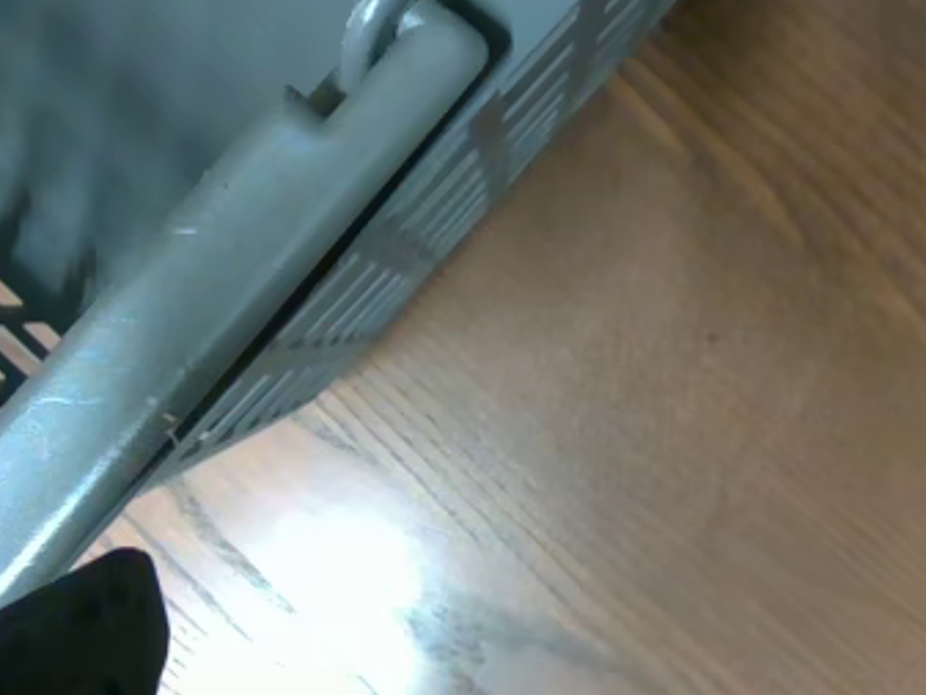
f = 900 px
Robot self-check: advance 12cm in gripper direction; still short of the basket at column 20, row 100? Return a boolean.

true

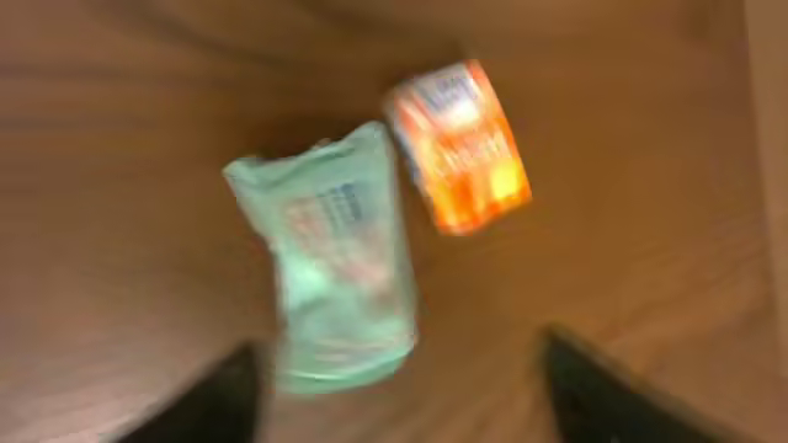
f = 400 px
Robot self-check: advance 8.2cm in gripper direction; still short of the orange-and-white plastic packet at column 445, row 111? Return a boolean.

true

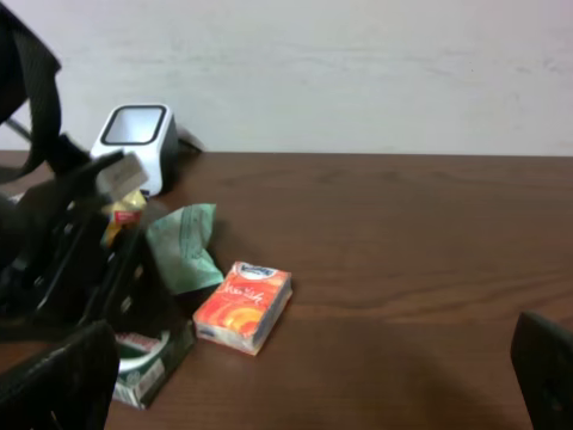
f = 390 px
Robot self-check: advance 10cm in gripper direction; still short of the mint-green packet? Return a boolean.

true

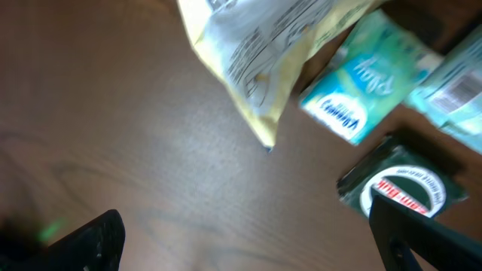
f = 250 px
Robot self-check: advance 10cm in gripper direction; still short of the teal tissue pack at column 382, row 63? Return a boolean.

false

